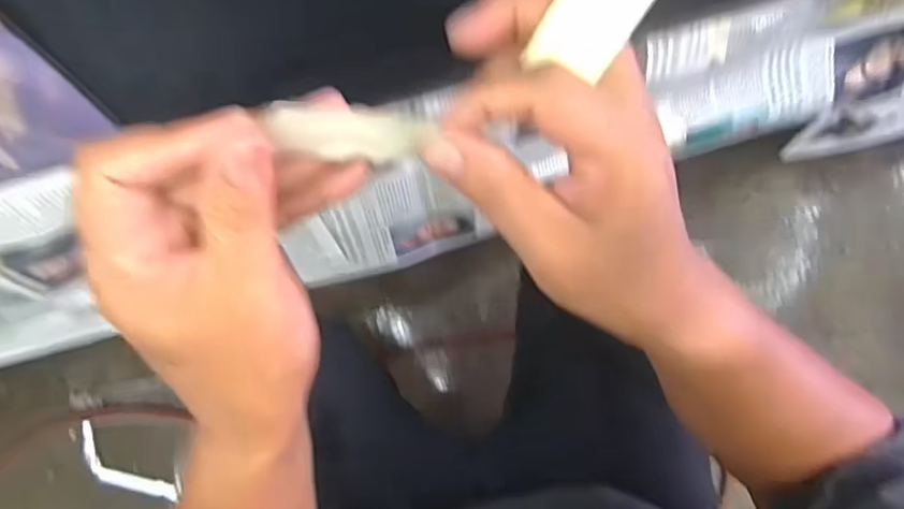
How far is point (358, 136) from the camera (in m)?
0.21
